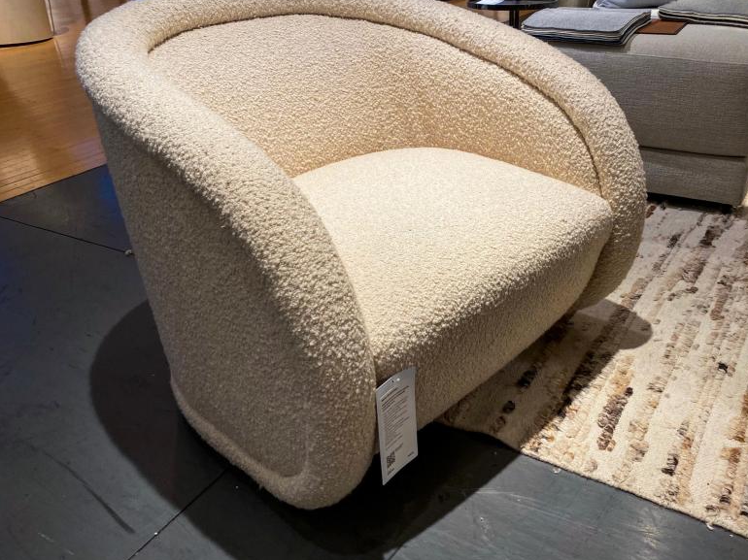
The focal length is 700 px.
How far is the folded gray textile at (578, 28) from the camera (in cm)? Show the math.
Endpoints: (522, 22), (644, 26)
Real size ≈ 33.1 cm
Size in the image = √((644 - 522)² + (26 - 22)²) = 122 px
Depth = focal length × real size / size in the image = 700 × 33.1 / 122 = 189.9 cm
